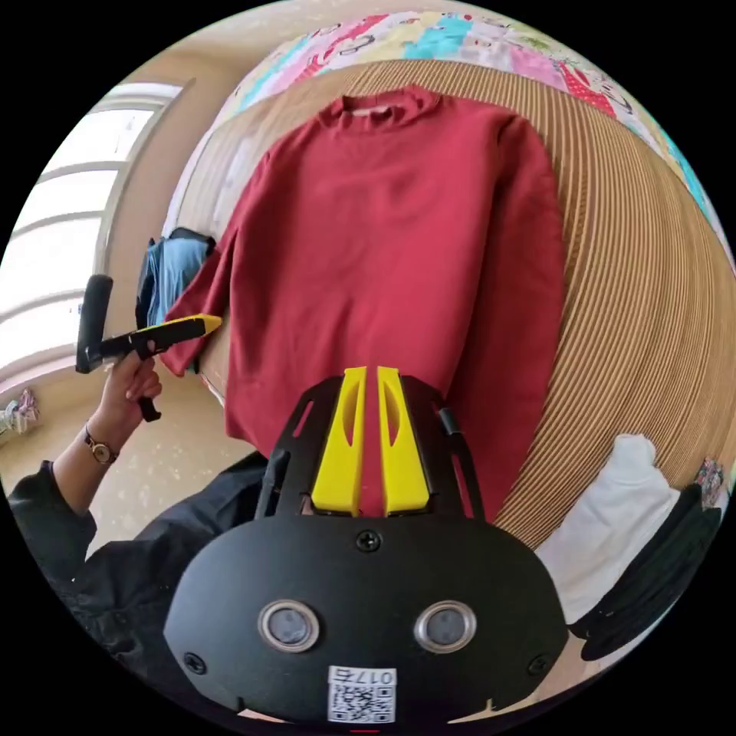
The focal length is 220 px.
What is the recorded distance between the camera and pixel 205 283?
0.344m

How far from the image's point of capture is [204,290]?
35.0 cm

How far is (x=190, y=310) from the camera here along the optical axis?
359 mm

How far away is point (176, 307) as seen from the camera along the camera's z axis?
0.353 metres

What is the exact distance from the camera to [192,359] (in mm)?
396
